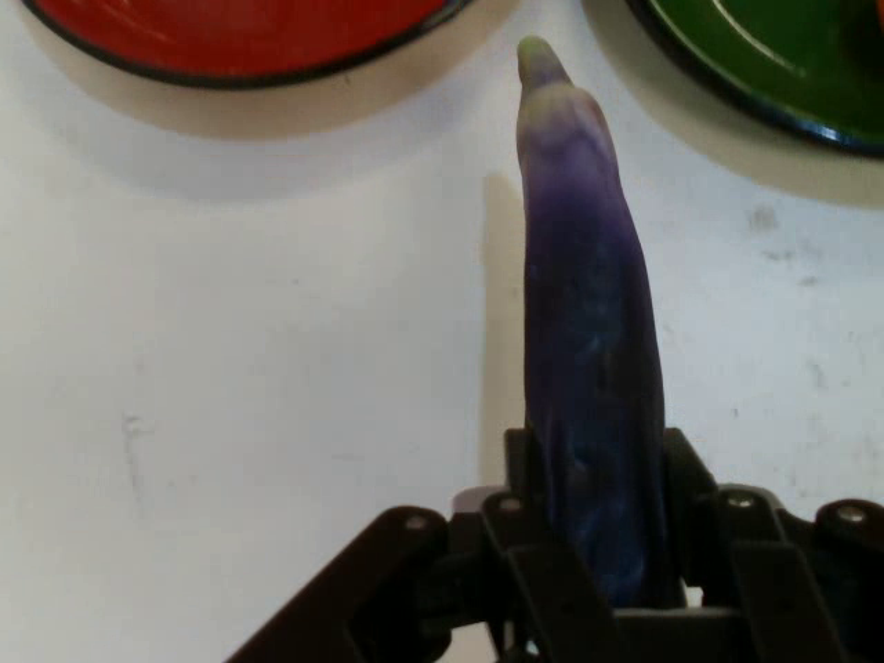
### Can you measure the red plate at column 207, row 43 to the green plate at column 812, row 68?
Approximately 21.5 centimeters

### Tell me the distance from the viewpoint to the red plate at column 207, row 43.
Approximately 31.1 centimeters

